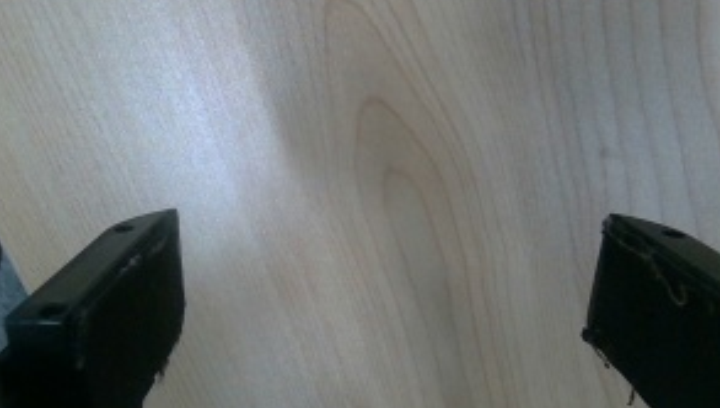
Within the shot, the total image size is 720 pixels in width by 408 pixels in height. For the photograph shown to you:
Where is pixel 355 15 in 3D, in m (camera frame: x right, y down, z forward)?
(-0.002, -0.052, 0.148)

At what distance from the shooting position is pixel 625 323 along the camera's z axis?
93mm

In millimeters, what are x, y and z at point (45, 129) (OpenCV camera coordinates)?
(-94, -22, 154)

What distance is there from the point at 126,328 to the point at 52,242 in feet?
0.357

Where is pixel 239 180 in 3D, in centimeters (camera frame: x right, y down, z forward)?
(-3.6, -0.7, 16.0)

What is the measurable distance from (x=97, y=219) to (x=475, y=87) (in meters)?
0.121

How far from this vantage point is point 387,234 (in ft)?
0.540

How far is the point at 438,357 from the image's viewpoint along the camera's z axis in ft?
0.577

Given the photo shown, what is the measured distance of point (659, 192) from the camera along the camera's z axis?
0.163 m

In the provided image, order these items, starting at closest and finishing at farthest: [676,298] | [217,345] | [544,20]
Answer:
[676,298] → [544,20] → [217,345]

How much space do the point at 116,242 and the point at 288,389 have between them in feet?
0.367

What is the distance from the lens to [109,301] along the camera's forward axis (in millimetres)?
70

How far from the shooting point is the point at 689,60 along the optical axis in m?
0.152

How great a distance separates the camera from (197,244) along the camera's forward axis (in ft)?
0.540

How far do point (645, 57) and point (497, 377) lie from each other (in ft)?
0.350

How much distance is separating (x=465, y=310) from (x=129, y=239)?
0.117m

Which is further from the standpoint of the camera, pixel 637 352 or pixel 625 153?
pixel 625 153

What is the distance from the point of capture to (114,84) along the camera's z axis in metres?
0.151

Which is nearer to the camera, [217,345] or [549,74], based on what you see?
[549,74]

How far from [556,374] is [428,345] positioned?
0.145 feet

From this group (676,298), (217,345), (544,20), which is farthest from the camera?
(217,345)

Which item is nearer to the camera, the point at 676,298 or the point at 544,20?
the point at 676,298

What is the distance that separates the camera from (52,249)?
0.538ft
